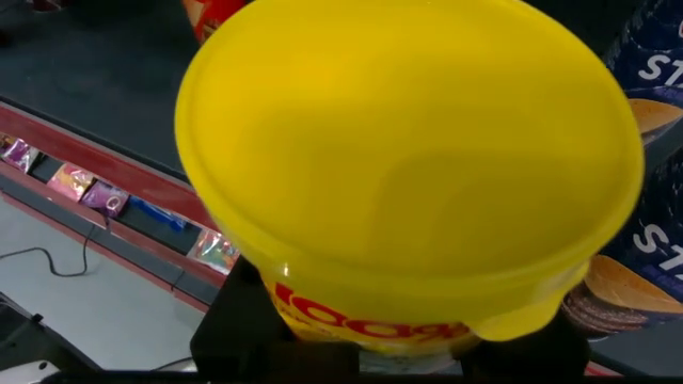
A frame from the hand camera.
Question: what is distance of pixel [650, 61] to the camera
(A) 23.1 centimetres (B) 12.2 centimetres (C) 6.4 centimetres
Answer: (A) 23.1 centimetres

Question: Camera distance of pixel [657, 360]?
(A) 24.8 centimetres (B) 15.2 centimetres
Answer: (A) 24.8 centimetres

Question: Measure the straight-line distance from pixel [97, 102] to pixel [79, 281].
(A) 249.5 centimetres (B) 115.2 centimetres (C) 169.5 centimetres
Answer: (B) 115.2 centimetres

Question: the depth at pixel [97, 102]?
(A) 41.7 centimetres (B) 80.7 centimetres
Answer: (A) 41.7 centimetres

